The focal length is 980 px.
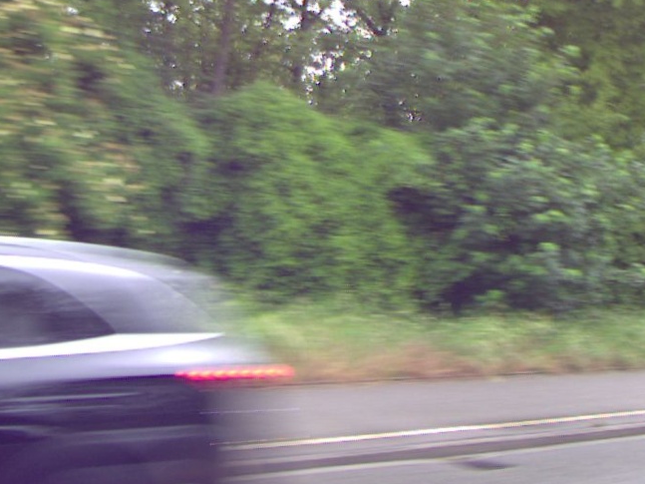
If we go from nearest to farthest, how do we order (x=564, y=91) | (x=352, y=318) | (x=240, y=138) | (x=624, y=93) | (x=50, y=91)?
(x=50, y=91), (x=352, y=318), (x=240, y=138), (x=564, y=91), (x=624, y=93)

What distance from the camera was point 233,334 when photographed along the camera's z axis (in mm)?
4754

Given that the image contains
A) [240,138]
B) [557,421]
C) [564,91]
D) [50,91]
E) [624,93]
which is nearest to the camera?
[557,421]

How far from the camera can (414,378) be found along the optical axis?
13087mm

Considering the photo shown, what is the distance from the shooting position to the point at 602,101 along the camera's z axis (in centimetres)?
2518

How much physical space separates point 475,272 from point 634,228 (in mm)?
6570

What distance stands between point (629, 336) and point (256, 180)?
670 centimetres

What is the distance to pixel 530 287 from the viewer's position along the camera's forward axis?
1722 cm

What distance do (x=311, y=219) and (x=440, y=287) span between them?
2.54 m

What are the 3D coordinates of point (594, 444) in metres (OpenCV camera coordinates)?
(2.57, 1.89, 9.95)

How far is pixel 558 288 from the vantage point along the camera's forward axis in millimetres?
17035

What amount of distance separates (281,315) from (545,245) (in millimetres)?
11742

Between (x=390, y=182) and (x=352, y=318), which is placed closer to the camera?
(x=352, y=318)

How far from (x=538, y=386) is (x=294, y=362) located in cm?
871

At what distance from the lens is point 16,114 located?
13115 mm

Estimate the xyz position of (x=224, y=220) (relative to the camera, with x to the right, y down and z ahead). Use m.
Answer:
(-1.80, -0.38, 17.88)

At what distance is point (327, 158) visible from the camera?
17.6 metres

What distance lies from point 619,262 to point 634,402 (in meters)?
5.84

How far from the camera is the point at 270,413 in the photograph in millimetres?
4726

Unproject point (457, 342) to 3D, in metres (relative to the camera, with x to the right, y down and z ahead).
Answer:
(1.85, 1.38, 14.38)

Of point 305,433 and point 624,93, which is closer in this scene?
point 305,433

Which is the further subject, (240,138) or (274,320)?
(240,138)

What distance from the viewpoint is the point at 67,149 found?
527 inches
